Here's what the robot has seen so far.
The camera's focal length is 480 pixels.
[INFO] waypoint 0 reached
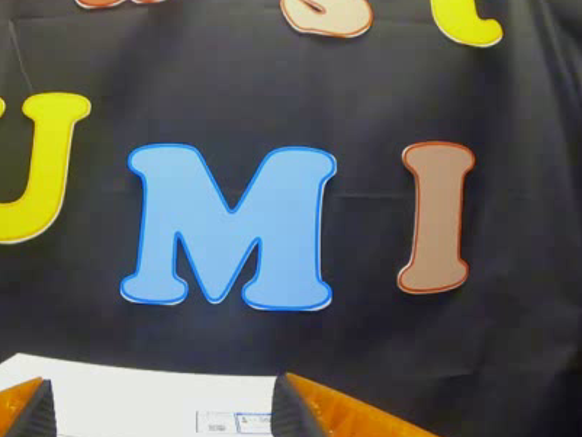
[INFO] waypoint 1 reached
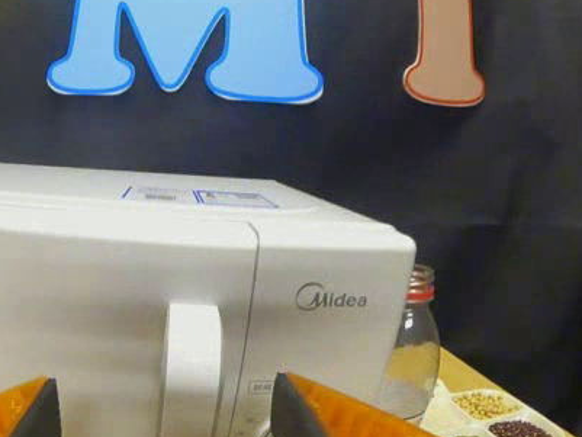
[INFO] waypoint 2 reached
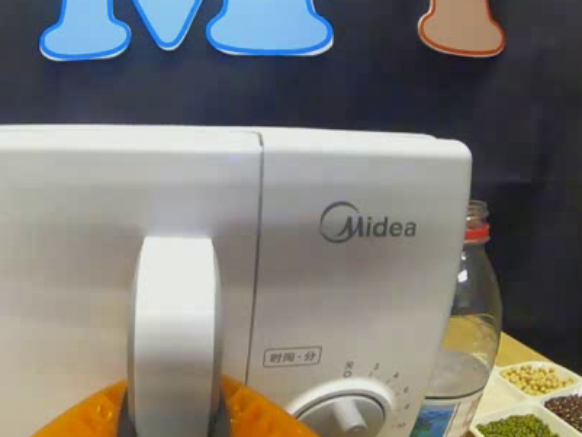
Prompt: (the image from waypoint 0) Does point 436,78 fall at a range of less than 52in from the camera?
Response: yes

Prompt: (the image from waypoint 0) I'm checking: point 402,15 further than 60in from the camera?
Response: no

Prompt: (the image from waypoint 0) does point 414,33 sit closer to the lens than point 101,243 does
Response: no

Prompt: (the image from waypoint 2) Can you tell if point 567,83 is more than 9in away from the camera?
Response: yes

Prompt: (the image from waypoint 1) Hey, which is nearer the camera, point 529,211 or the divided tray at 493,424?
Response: divided tray at 493,424

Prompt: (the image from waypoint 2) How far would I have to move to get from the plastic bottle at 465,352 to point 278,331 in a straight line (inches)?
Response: 4.5

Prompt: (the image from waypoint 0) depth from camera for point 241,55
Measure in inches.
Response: 31.1

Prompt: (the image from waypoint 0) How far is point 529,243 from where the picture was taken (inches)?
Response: 32.4

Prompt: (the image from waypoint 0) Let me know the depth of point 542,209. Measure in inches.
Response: 32.7

